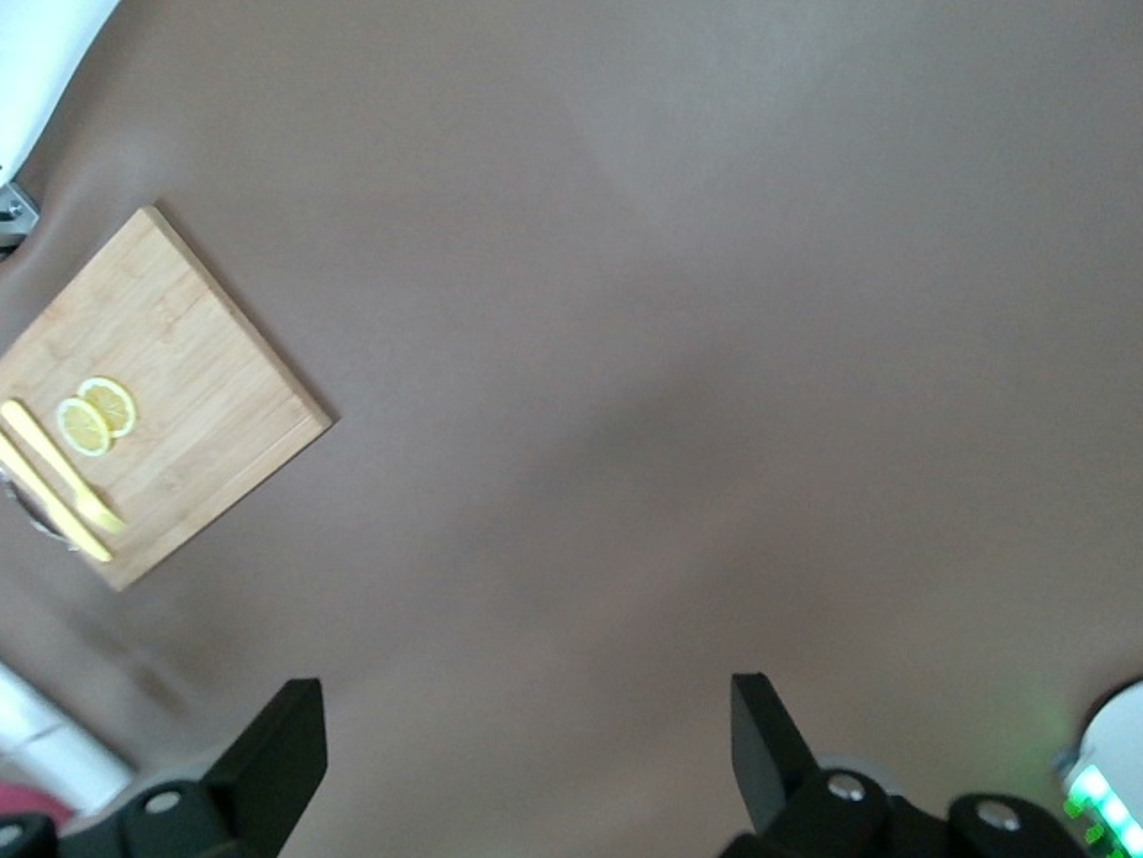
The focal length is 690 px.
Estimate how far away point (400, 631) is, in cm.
69.3
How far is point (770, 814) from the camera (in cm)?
12.0
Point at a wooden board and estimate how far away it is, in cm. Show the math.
Location: (145, 320)
Endpoints: (54, 302), (225, 510)
Apparent span = sqrt((225 - 54)^2 + (510 - 302)^2) = 269 px
Real span: about 24.0 cm
Depth = focal length * real span / apparent span = 690 * 24.0 / 269 = 61.6 cm
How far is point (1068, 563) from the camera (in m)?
0.552
